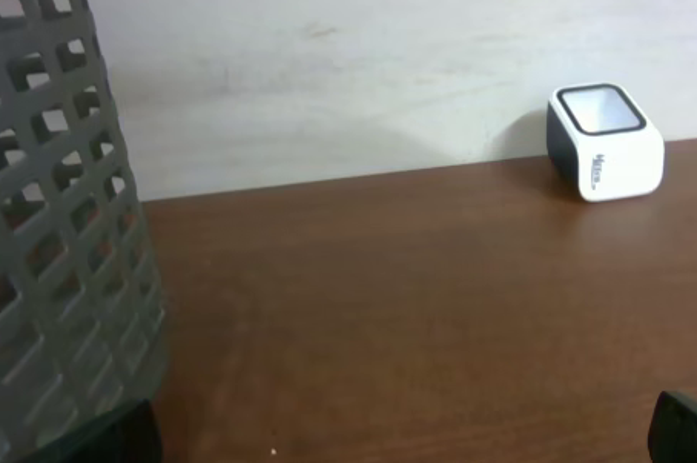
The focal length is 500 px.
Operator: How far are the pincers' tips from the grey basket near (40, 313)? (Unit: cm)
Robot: Approximately 19.2 cm
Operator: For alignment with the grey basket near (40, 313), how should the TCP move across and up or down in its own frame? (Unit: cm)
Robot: 15.5 cm left, then 4.5 cm down
